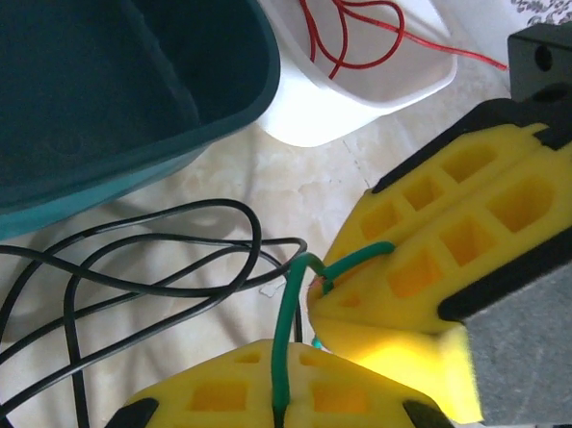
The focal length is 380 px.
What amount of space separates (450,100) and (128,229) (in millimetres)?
336

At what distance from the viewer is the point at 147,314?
15.9cm

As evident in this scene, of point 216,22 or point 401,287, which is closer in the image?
point 401,287

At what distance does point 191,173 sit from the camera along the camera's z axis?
19.4 cm

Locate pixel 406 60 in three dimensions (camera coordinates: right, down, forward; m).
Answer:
(0.089, -0.114, 0.283)

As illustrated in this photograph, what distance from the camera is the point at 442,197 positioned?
0.08m

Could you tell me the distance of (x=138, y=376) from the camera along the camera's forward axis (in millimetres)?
149

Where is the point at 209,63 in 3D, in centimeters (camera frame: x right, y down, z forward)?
(-3.8, -7.4, 18.8)

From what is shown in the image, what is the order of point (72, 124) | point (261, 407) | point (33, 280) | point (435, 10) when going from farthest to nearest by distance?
point (435, 10) → point (72, 124) → point (33, 280) → point (261, 407)

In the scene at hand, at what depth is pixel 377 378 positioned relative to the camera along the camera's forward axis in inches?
2.80

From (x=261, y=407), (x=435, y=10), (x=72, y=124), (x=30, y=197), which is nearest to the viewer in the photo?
(x=261, y=407)

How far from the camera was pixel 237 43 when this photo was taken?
0.17 metres

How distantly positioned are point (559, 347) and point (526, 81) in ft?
0.26

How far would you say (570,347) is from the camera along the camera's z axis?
65 millimetres

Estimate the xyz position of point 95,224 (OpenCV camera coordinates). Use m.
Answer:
(-0.082, 0.005, 0.160)

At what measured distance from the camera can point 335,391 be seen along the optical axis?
71 mm

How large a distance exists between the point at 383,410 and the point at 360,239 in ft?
0.14

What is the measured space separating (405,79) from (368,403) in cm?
25.6

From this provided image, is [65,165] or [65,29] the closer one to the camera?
[65,165]

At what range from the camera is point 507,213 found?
0.242 feet

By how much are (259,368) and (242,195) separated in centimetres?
13.9

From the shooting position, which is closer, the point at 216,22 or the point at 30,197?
the point at 30,197

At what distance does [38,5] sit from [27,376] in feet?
0.54
